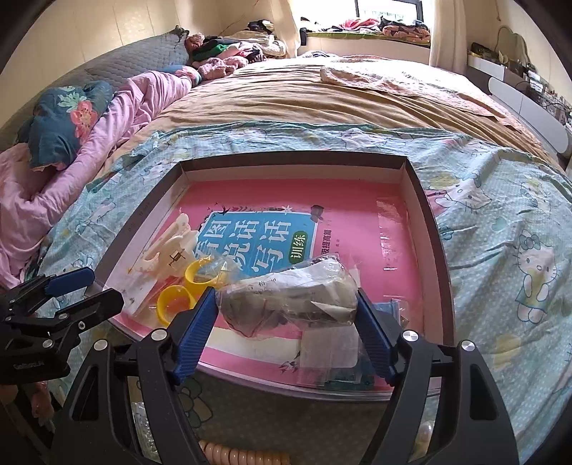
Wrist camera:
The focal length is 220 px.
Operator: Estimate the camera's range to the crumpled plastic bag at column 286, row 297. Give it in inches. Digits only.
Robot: 4.1
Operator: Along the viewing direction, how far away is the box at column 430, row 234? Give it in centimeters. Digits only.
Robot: 14.7
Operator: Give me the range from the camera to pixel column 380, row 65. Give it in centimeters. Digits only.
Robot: 77.8
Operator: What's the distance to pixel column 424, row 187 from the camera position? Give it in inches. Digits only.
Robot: 8.6
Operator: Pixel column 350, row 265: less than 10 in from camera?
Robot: yep
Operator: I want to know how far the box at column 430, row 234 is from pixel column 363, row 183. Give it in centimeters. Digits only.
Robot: 11.0
